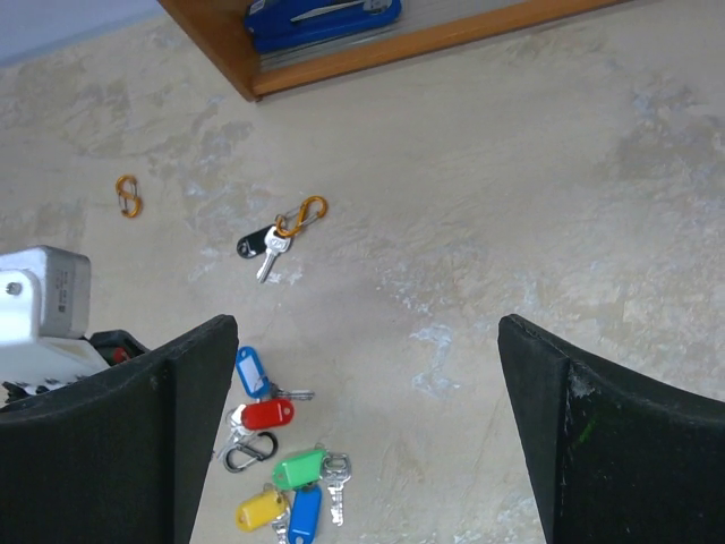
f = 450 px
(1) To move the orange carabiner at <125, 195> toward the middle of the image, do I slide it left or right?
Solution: Right.
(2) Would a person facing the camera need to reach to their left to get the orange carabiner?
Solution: No.
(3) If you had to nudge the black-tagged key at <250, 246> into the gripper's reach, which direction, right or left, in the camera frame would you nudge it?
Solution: Right.
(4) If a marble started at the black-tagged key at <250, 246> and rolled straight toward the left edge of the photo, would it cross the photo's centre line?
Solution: No.
